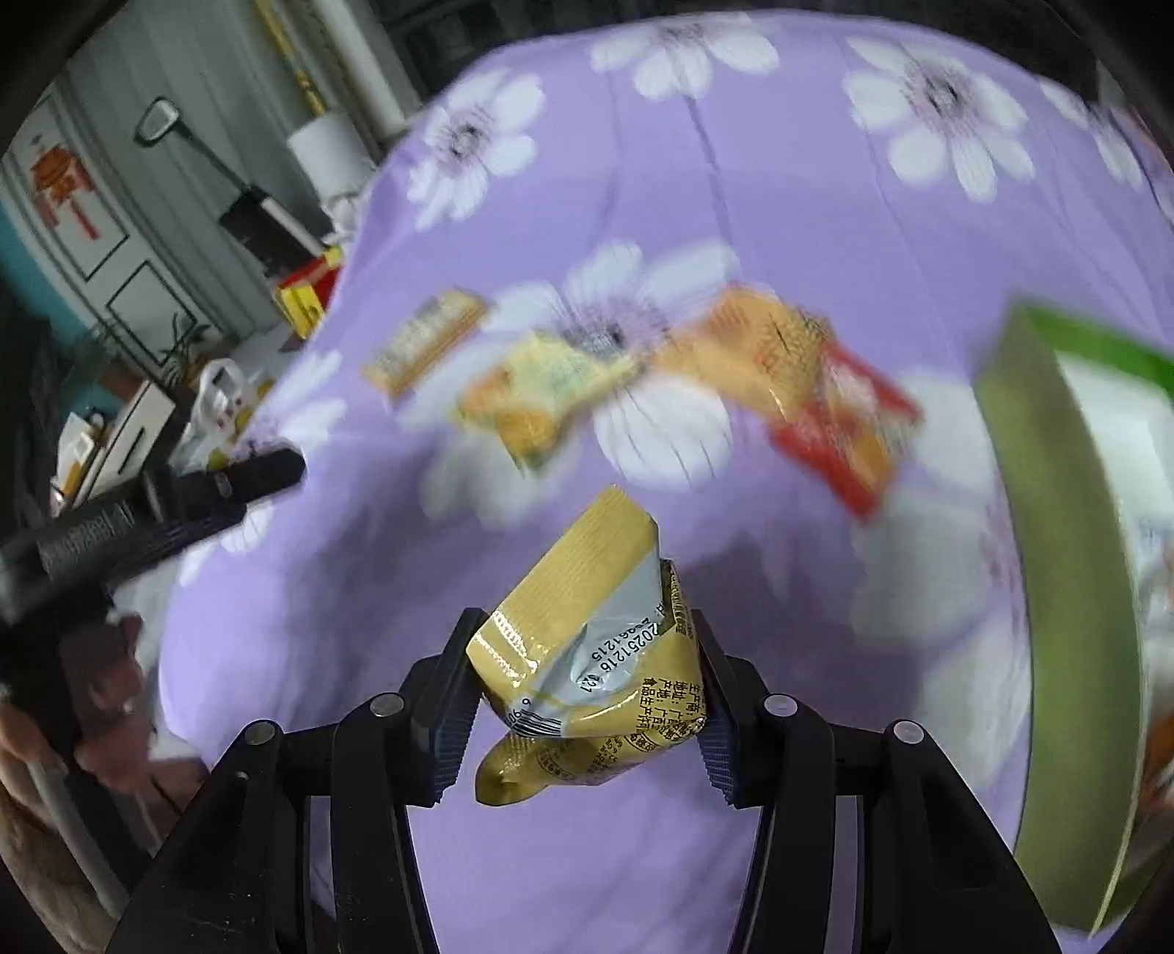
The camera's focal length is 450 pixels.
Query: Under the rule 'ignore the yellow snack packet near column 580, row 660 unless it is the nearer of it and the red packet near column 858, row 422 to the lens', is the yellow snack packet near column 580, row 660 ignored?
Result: no
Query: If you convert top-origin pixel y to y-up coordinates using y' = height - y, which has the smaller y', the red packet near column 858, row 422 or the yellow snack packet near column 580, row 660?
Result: the yellow snack packet
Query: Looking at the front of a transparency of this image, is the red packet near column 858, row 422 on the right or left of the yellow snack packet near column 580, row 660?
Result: right
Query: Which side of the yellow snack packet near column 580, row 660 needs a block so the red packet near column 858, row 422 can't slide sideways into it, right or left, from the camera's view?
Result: right
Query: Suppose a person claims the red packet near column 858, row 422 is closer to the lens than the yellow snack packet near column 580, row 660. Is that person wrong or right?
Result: wrong
